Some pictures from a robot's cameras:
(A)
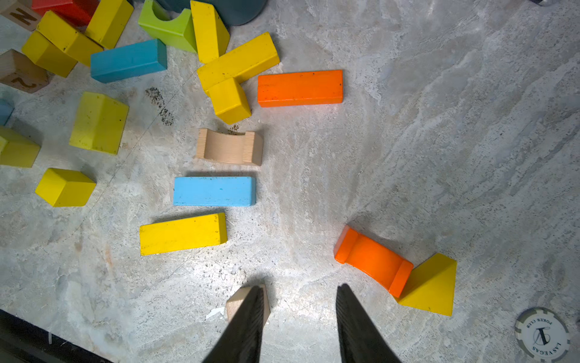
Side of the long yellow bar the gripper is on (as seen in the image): right
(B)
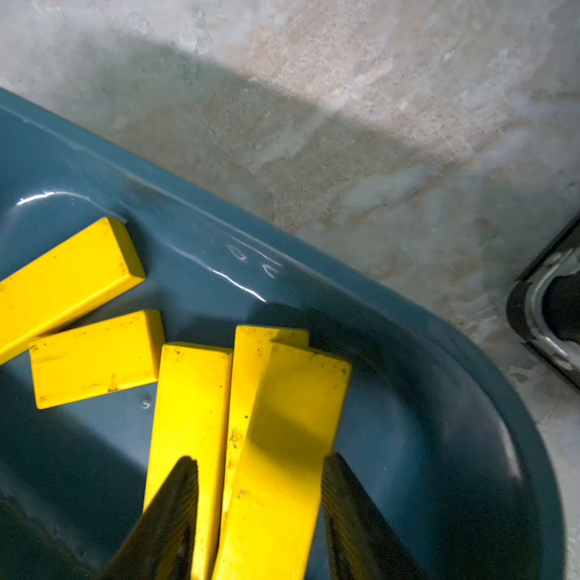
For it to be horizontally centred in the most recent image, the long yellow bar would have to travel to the right.
